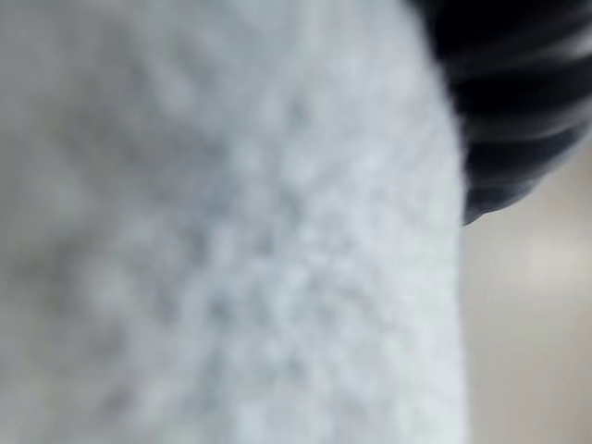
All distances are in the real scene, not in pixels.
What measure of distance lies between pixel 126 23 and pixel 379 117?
0.052 meters

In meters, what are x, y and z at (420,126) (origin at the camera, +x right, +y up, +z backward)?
(0.025, 0.022, -0.060)

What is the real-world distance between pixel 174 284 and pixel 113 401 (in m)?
0.015

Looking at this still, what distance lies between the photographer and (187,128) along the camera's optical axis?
0.102 feet

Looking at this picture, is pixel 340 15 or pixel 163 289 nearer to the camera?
pixel 163 289

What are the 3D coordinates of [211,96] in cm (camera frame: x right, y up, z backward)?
(-1.3, 1.9, -4.0)

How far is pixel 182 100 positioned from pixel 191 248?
19 millimetres

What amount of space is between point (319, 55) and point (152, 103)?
4.6 cm

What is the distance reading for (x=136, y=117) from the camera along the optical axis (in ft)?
0.111

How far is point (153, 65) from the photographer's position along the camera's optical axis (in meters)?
0.036

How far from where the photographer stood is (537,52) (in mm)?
46

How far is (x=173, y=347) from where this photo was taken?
1.14 inches

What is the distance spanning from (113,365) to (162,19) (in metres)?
0.041

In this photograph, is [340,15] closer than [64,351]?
No

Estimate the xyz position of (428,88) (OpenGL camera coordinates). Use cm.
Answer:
(2.8, 3.1, -6.1)

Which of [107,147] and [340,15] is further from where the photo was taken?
[340,15]

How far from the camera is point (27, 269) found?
40mm

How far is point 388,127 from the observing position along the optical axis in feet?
0.199

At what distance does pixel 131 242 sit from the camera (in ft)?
0.116

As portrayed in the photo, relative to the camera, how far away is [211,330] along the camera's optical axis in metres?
0.035

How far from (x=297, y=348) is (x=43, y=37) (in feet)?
0.182
